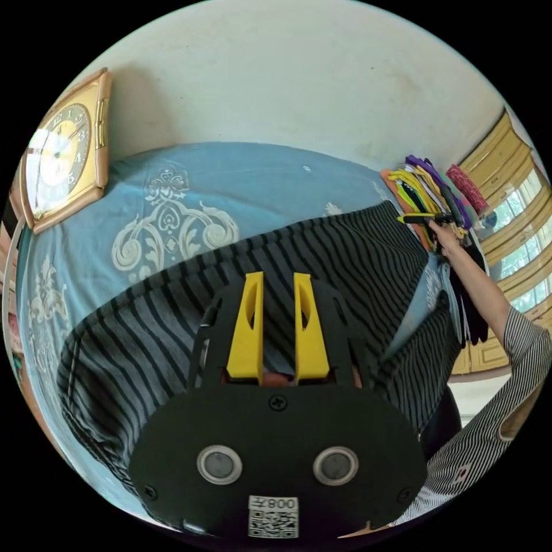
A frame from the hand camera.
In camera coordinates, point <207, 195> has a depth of 274 mm.
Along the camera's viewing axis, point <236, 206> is 284 mm out.
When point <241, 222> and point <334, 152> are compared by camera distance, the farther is point <334, 152>.
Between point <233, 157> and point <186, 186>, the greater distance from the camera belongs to point <233, 157>.
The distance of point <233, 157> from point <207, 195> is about 161 mm.
